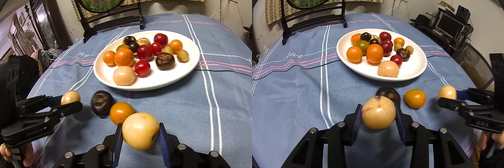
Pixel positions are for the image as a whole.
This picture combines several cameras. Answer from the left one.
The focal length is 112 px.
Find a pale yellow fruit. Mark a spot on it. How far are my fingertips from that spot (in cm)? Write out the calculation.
Where the fingertips would meet: pixel (142, 128), depth ~ 12.9 cm
Pale yellow fruit: pixel (140, 131), depth ~ 9.8 cm
Ahead = object depth - fingertip depth = 9.8 - 12.9 = -3.1 cm
Right of the fingertips ~ -0.2 cm
Down from the fingertips ~ -0.7 cm
Distance = sqrt(ahead**2 + right**2 + down**2) = sqrt((-3.1)**2 + (-0.2)**2 + (-0.7)**2) = 3.2 cm
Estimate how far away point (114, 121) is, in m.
0.155
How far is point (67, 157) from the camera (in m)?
0.057
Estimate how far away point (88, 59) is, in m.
0.352
